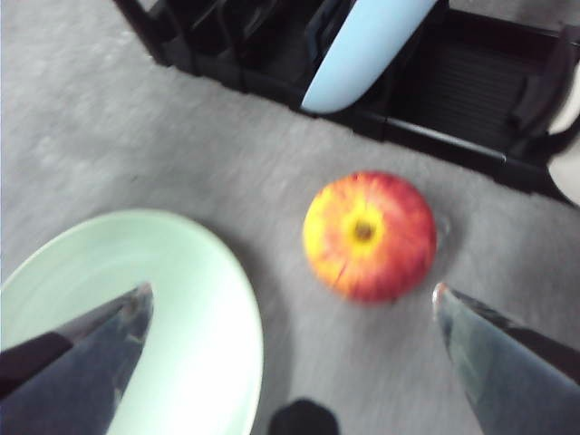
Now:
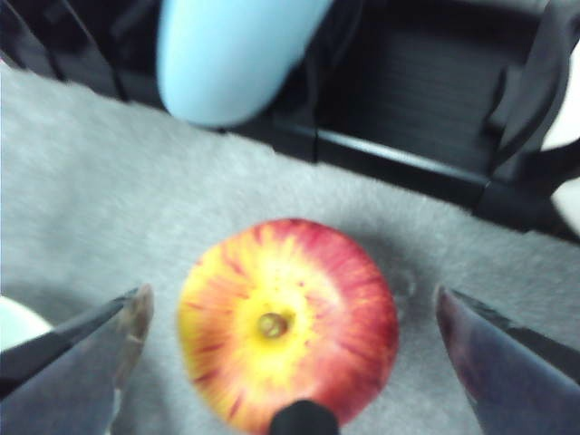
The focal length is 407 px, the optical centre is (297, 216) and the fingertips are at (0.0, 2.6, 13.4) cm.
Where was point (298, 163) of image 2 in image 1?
[370, 141]
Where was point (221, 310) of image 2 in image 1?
[335, 219]
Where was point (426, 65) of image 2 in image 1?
[468, 72]
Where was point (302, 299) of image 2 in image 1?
[381, 215]
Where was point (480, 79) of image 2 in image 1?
[508, 83]
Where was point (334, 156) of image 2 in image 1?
[397, 136]
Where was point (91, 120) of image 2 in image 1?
[219, 106]
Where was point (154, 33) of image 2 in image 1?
[269, 42]
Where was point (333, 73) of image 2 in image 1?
[402, 74]
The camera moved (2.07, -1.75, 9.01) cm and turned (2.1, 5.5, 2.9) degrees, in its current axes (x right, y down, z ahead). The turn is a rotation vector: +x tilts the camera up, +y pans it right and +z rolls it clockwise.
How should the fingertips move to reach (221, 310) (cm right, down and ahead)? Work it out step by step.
Match in image 1: (335, 219)
Lens distortion: small
Without the rotation = (335, 219) rotated by (-2.1, -5.5, -2.9) degrees = (296, 233)
Shift in y = 233 - 310 = -77 px
Pixels from centre = 233 - 216 = 17 px
Depth = (focal length * move down - pixels from centre * move ahead) / shift = (407 * (-1.75) - 17 * 9.01) / (-77) = (-712.25 - 153.17) / (-77) = -865.42 / (-77) = 11.2 cm
Right of the camera = (x - centre x) * depth / focal length = (221 - 297) * 11.2 / 407 = -2.1 cm
Down from the camera = (y - centre y) * depth / focal length = (310 - 216) * 11.2 / 407 = 2.6 cm
From the fingertips = (right, down, depth) - fingertips = (-2.1, 2.6, 11.2) - (0.0, 2.6, 13.4) = (-2.1, 0.0, -2.2) cm
Is that point where the fingertips would close? maybe
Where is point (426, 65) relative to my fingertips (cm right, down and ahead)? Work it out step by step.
Match in image 1: (468, 72)
Lens distortion: small
Without the rotation = (468, 72) rotated by (-2.1, -5.5, -2.9) degrees = (415, 86)
Shift in y = 86 - 65 = 21 px
Pixels from centre = 86 - 216 = -130 px
Depth = (focal length * move down - pixels from centre * move ahead) / shift = (407 * (-1.75) - (-130) * 9.01) / 21 = (-712.25 - (-1171.3)) / 21 = 459.05 / 21 = 21.9 cm
Right of the camera = (x - centre x) * depth / focal length = (426 - 297) * 21.9 / 407 = 6.9 cm
Down from the camera = (y - centre y) * depth / focal length = (65 - 216) * 21.9 / 407 = -8.1 cm
From the fingertips = (right, down, depth) - fingertips = (6.9, -8.1, 21.9) - (0.0, 2.6, 13.4) = (6.9, -10.7, 8.5) cm
Is that point where the fingertips would close? no
